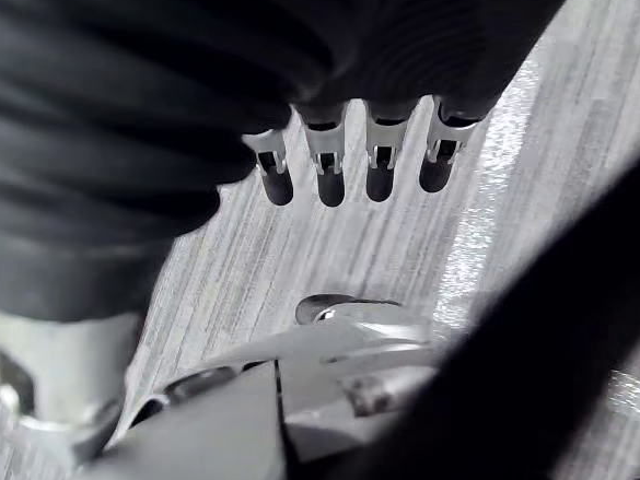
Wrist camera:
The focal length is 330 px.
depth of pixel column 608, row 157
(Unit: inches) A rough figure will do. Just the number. 20
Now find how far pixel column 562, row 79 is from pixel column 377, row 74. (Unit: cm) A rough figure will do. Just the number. 64
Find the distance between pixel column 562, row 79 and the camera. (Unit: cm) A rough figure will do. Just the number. 54
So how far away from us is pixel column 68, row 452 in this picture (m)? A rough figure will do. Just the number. 0.07
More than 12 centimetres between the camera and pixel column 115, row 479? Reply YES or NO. NO
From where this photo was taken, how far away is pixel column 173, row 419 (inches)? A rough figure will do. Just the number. 4
